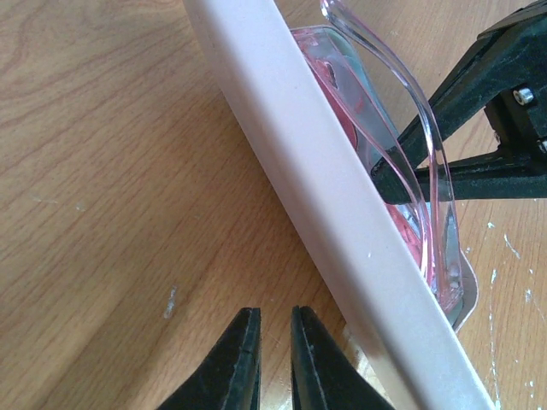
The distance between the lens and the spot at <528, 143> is 132 millimeters.
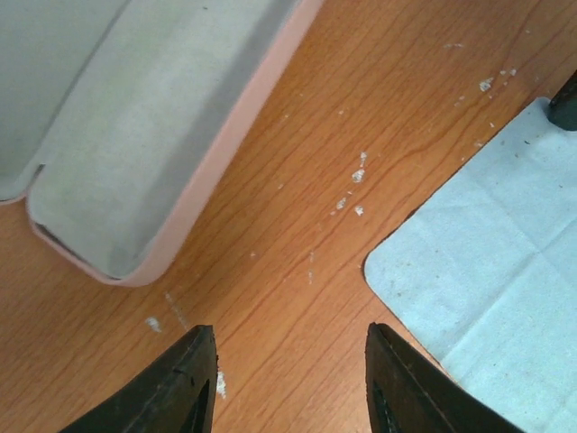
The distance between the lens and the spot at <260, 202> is 165 millimeters.
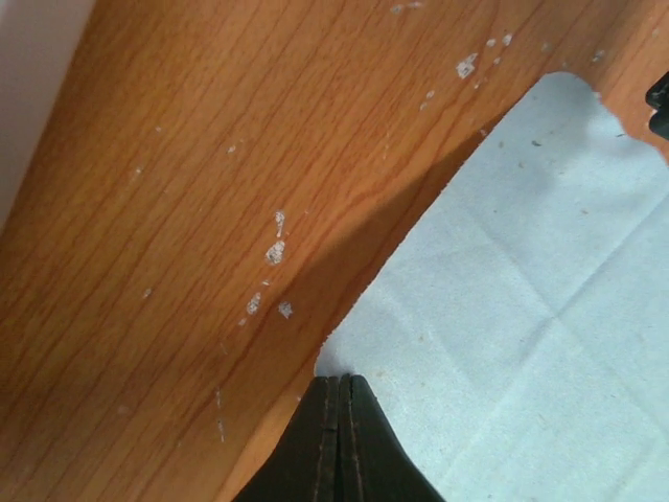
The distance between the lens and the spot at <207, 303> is 116 millimeters.
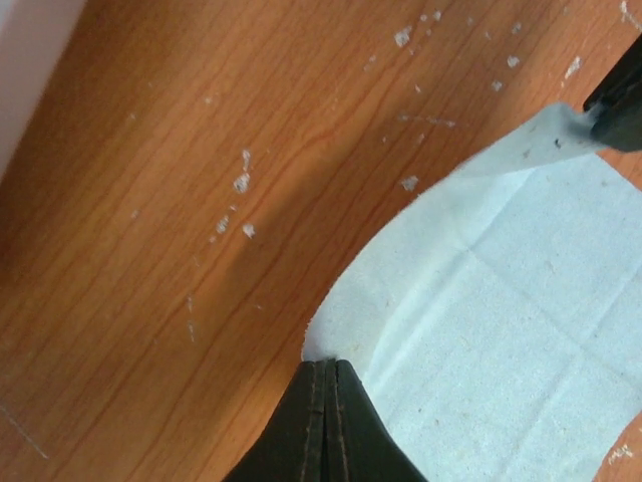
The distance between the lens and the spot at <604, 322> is 142 millimeters.
